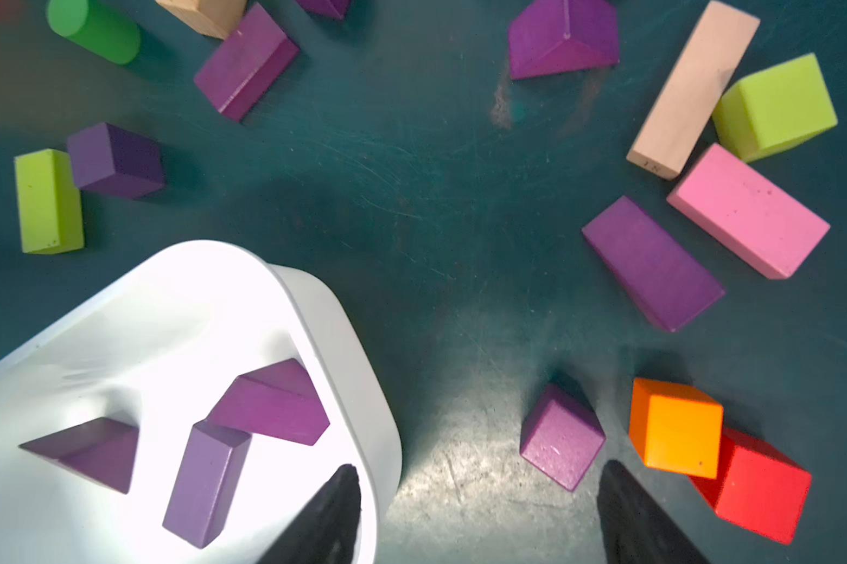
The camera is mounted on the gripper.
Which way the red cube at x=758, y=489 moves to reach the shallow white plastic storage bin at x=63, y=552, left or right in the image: left.
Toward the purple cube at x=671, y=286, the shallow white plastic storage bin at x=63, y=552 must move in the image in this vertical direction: up.
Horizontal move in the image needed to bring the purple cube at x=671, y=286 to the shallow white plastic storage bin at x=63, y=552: left.
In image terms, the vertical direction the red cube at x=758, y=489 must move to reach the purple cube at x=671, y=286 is up.
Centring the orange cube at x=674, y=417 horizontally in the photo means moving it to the left.
